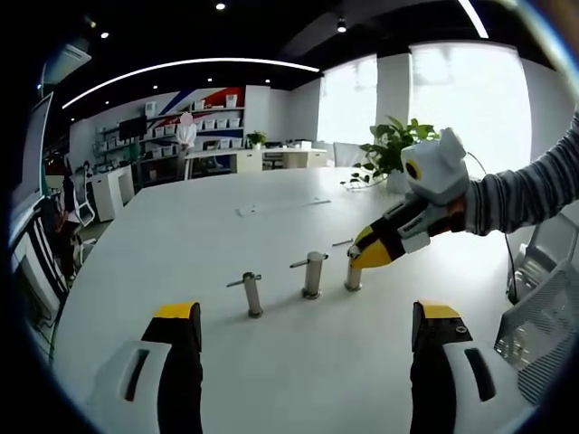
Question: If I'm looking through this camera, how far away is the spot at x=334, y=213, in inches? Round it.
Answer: about 21 inches

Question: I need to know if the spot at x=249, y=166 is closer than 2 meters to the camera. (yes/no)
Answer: no

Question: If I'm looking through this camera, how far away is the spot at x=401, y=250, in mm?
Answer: about 197 millimeters

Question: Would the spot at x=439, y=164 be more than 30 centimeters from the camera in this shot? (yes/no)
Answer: no

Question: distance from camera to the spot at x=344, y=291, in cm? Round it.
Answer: about 26 centimeters

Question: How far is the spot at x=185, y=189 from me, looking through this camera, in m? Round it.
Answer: about 0.71 meters

